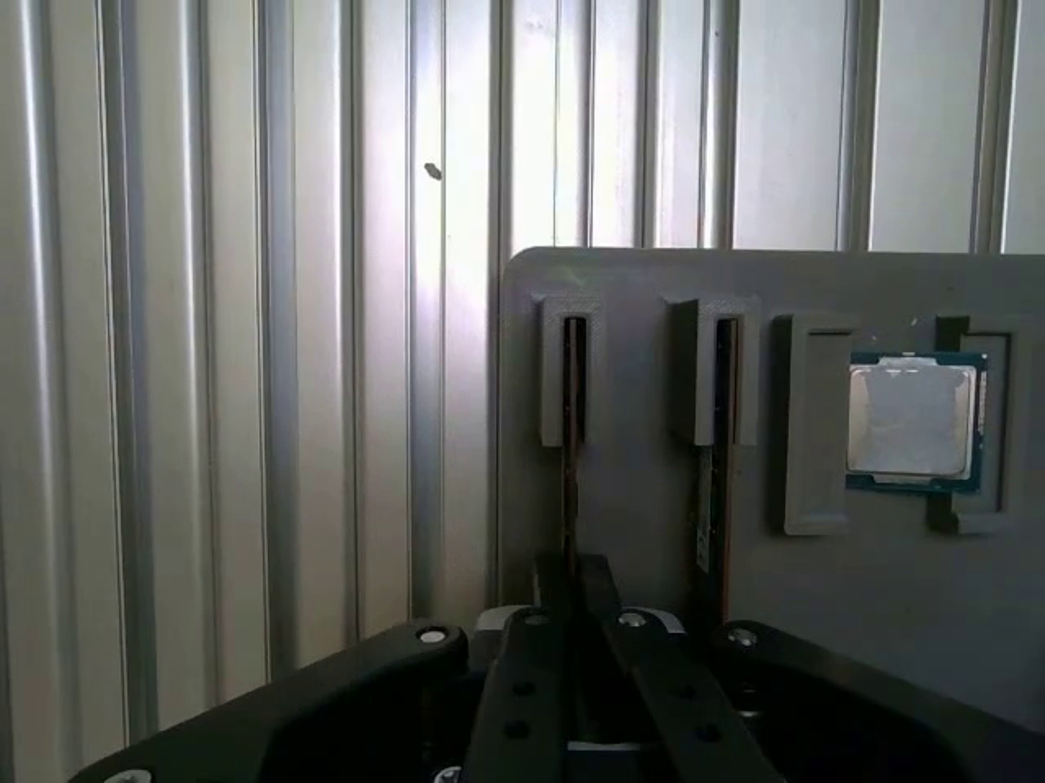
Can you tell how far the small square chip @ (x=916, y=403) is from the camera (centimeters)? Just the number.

16.7

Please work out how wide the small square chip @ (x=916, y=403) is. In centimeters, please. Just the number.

3.3

